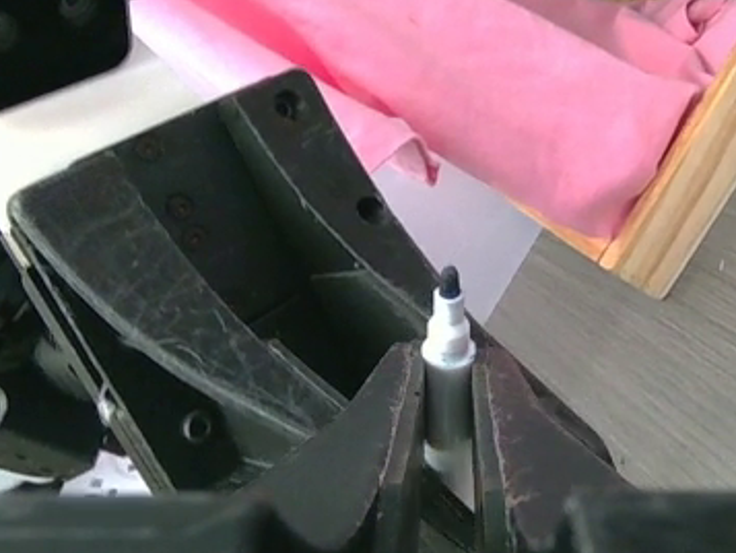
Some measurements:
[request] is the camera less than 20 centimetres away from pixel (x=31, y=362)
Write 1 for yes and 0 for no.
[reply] 0
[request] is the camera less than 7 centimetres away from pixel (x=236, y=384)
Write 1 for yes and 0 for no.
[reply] 0
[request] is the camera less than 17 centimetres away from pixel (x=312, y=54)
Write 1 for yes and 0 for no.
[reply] 0
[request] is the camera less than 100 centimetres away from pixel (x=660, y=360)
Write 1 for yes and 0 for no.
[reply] 1
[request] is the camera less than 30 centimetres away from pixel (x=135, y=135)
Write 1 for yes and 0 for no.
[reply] 1
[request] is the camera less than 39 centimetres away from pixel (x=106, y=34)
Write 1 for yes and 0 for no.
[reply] 1
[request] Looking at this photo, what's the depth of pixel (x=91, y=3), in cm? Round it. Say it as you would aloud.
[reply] Eighteen centimetres
